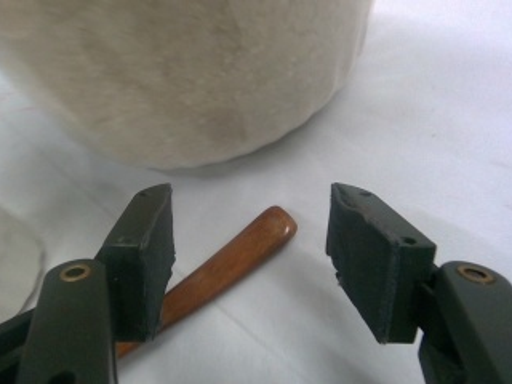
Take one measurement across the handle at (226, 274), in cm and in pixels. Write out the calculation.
Real size ≈ 1.3 cm
Edges: (212, 258), (234, 284)
Size in pixels = √((234 − 212)² + (284 − 258)²) = 34 px
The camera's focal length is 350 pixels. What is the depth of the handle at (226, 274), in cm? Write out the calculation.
Depth = focal length × real size / size in pixels = 350 × 1.3 / 34 = 13.4 cm
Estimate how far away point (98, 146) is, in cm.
15.0
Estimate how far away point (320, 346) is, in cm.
11.7
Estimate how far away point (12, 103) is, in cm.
25.2
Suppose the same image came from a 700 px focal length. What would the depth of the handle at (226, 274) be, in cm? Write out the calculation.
Depth = focal length × real size / size in pixels = 700 × 1.3 / 34 = 26.8 cm
